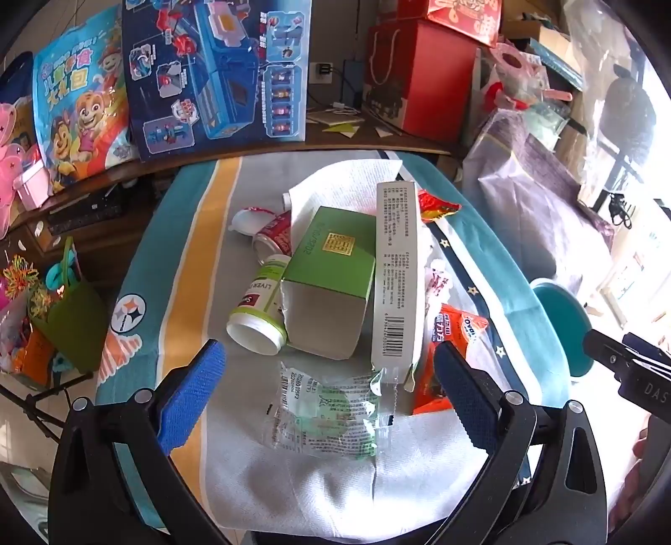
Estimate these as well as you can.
The point at (x=235, y=406) is farther from the camera than the point at (x=342, y=456) by three centimetres.
The camera sees the square box at (x=331, y=260) at a depth of nineteen centimetres.
The estimated distance from the square box at (x=331, y=260) to the point at (x=412, y=232) is six centimetres.
The depth at the point at (x=423, y=117) is fifty-eight centimetres.
Of the point at (x=236, y=117) and the point at (x=269, y=405), the camera is farther from the point at (x=236, y=117).
The distance between the lens and the point at (x=412, y=232) is eighteen centimetres.
